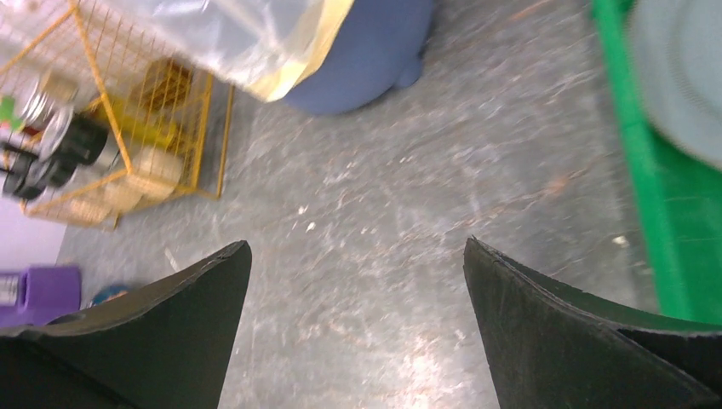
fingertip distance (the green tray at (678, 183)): 22.6 centimetres
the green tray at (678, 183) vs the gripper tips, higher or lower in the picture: higher
